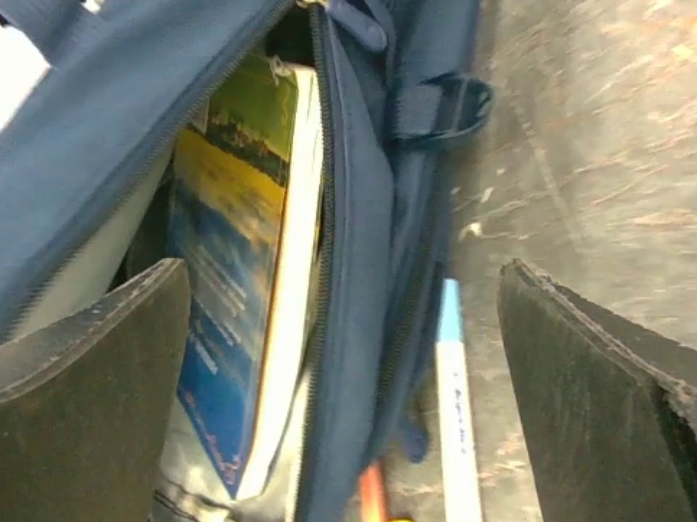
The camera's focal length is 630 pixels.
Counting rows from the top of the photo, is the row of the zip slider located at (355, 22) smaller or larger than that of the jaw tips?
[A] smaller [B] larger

[A] smaller

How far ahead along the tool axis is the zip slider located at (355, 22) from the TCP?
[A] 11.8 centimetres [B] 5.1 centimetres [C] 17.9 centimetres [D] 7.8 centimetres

[A] 11.8 centimetres

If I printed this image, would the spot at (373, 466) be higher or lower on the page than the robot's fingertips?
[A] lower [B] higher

[A] lower

